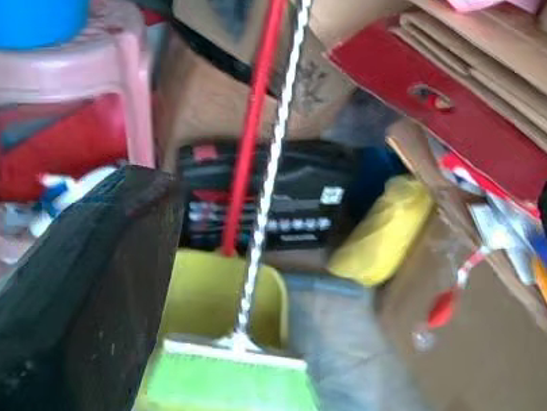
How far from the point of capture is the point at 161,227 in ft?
0.296

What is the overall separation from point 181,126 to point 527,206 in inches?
25.92

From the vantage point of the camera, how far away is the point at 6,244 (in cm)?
88.3

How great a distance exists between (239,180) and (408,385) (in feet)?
1.416

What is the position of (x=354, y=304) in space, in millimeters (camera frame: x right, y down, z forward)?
(144, 174, 980)

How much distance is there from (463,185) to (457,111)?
0.248 feet

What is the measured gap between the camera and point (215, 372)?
82.1cm

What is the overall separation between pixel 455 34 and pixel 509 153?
154 millimetres

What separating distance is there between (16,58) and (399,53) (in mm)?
491

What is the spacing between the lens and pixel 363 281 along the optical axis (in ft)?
3.144

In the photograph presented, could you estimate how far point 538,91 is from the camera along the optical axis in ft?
1.599

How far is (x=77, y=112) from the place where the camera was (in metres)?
0.874

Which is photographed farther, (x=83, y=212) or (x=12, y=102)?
(x=12, y=102)

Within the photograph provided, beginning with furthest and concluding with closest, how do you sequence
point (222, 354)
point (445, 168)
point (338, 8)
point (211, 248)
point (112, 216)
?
point (211, 248) > point (222, 354) > point (338, 8) > point (445, 168) > point (112, 216)

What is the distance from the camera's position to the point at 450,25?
0.530 m

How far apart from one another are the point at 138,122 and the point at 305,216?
324 mm

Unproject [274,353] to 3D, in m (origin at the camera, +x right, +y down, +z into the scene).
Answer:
(0.003, 0.216, 0.833)

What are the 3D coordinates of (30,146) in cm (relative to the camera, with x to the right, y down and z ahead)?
(-37.0, -9.2, 86.5)

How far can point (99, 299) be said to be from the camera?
6.8 cm

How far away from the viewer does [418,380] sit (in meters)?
0.883

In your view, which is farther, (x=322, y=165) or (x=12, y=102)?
(x=322, y=165)

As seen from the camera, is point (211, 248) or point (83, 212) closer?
point (83, 212)

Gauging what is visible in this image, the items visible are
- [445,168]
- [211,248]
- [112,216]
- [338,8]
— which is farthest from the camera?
[211,248]
